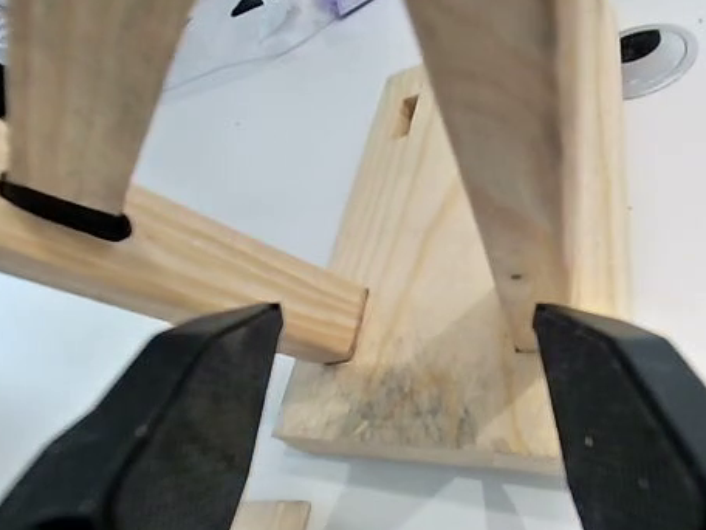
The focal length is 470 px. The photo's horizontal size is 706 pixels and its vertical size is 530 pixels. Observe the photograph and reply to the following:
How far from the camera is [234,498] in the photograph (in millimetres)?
79

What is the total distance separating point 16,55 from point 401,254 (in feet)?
0.458

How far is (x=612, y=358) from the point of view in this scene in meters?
0.064

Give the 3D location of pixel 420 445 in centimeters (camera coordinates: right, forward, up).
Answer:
(2.1, 14.4, -5.7)

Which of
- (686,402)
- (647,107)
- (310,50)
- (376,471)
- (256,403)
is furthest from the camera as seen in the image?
(310,50)

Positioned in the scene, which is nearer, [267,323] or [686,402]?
[686,402]

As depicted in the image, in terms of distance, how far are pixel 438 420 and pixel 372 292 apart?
67 millimetres

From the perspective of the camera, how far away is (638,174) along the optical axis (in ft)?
0.673

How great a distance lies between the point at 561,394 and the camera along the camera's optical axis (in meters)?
0.083

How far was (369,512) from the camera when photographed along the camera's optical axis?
16.4 cm

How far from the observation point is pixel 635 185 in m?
0.202

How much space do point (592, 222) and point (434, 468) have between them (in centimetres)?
10.8

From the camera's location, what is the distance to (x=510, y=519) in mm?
134

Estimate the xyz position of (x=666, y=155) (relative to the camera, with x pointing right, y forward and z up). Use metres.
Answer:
(0.140, 0.204, 0.049)

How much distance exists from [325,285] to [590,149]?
0.403ft

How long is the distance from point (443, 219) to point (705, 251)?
10.0 cm

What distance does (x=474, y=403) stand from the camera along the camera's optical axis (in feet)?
0.464

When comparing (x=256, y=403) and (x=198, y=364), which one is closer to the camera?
(x=198, y=364)

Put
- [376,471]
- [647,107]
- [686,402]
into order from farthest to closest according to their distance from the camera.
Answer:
[647,107] > [376,471] > [686,402]

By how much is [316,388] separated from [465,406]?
6.5cm

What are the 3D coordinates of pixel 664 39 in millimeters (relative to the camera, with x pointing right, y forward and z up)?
(165, 246, 119)

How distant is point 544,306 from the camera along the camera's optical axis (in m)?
0.090
